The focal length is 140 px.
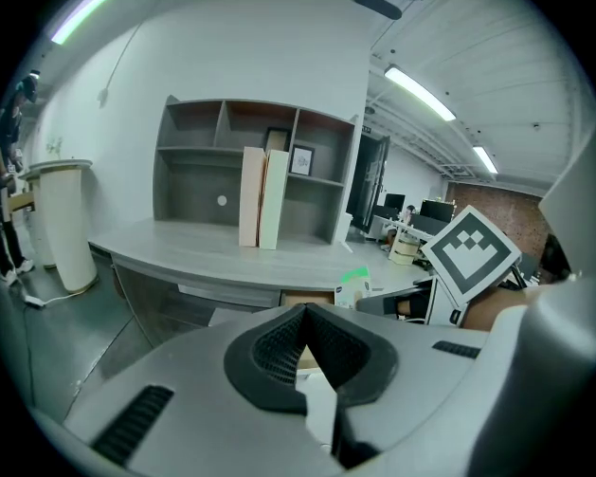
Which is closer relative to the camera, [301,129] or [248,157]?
[248,157]

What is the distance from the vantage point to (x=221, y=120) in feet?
1.429

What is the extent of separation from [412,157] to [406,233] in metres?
2.386

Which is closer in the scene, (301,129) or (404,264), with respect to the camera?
(301,129)

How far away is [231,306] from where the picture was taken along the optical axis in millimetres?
700

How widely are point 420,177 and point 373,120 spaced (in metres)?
2.162

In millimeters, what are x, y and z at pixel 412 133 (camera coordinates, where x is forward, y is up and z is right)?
(2039, 2180, 2374)

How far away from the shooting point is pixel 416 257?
268.4 centimetres

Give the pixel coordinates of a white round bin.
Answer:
(67,218)

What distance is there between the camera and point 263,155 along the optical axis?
405mm

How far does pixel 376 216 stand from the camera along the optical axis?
3.065 m

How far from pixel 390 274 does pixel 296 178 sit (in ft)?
7.194

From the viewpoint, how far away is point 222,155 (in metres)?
0.544

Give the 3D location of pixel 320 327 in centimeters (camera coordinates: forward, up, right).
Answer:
(8.6, -6.0, 1.5)

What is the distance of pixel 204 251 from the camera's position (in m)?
0.391

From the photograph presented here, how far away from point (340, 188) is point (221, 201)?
579 mm

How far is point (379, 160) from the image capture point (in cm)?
275.2
